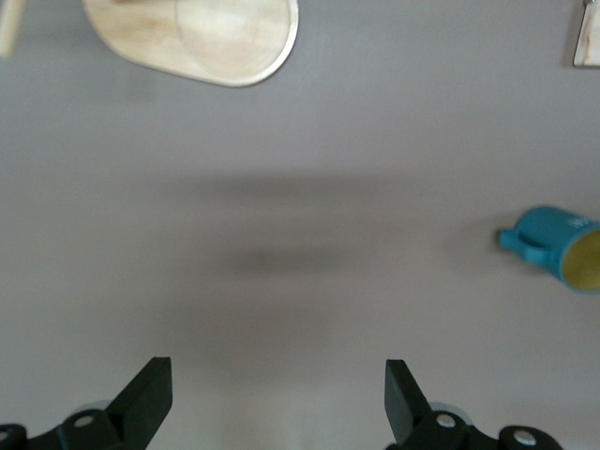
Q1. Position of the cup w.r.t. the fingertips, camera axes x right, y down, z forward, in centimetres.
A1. (29.1, -5.1, 23.4)

